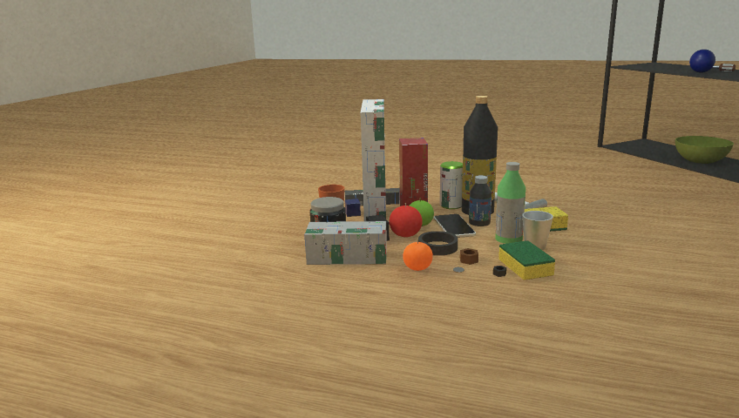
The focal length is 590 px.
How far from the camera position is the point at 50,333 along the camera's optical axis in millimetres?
1051

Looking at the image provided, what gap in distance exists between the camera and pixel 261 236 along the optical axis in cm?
146.9

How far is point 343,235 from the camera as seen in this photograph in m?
1.273

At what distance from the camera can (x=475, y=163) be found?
59.75 inches

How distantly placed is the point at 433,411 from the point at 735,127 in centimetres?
232.6

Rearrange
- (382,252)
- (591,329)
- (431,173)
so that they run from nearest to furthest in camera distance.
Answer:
(591,329), (382,252), (431,173)

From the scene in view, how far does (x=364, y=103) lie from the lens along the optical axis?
1495 mm

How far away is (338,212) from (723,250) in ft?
2.864

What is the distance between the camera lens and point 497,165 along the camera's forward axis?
203.2 cm

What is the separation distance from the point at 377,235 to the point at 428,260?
0.405 feet

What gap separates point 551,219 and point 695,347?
0.430m

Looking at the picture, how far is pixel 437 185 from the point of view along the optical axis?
1830 millimetres

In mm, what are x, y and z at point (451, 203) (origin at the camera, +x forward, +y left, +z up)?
(1610, -226, 16)

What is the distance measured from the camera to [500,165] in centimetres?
204.1

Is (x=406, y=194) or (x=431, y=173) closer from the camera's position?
(x=406, y=194)

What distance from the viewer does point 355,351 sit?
0.971 meters

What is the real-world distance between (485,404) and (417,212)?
643 mm

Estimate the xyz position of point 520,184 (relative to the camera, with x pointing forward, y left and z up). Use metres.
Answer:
(1.342, -0.347, 0.057)

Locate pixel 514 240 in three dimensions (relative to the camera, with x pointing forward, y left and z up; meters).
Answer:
(1.376, -0.341, -0.075)

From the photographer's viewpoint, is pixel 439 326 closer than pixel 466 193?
Yes

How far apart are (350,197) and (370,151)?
281 millimetres

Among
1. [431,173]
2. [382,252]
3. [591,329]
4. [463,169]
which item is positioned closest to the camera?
[591,329]

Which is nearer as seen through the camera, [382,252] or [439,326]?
[439,326]
